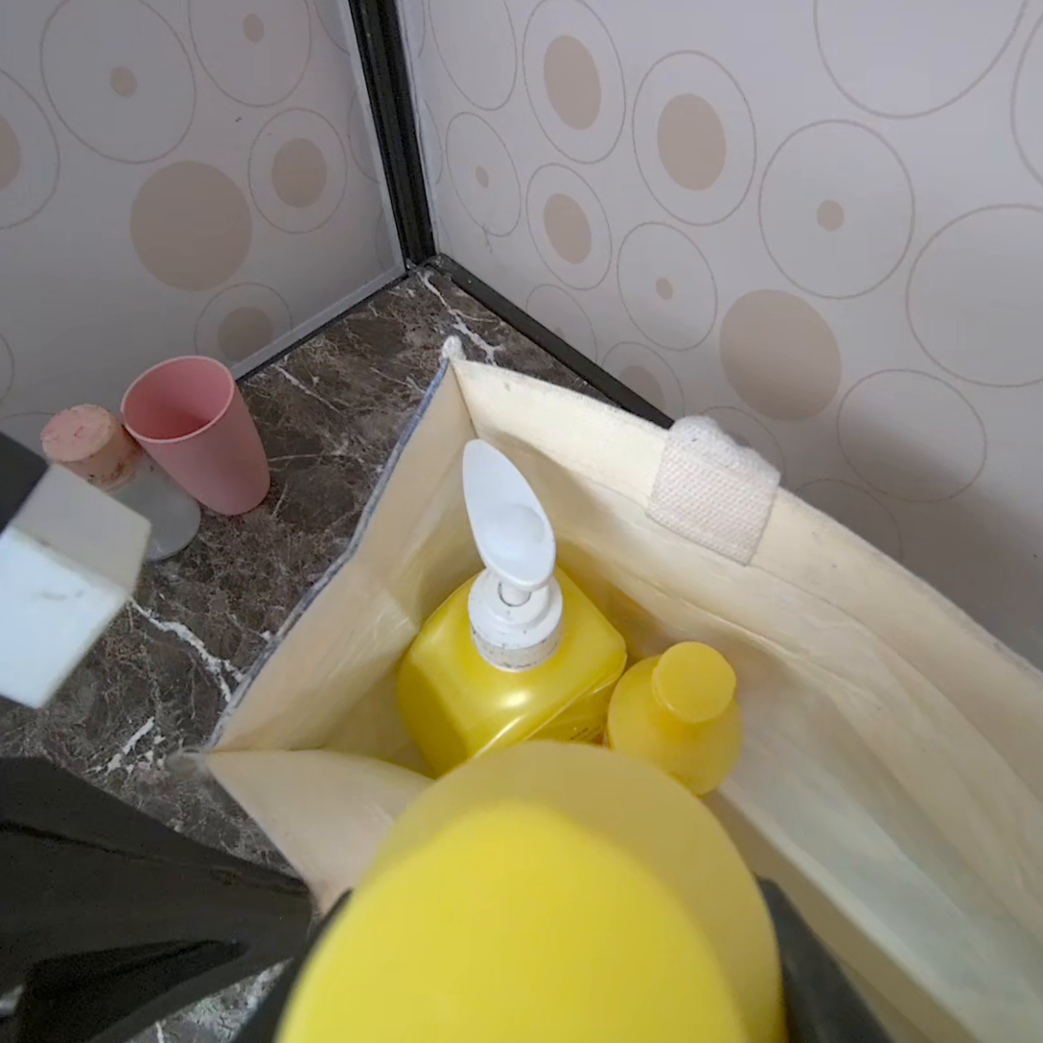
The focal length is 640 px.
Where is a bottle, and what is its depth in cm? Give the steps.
Location: (513, 661)
Endpoints: (442, 603), (625, 656)
Size in the image = sqrt((625 - 442)**2 + (656 - 603)**2) = 191 px
True size ~ 7.6 cm
Depth = focal length * true size / size in the image = 640 * 7.6 / 191 = 25.5 cm
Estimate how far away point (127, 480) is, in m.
0.459
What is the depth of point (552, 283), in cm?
63.9
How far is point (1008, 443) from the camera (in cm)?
41.7
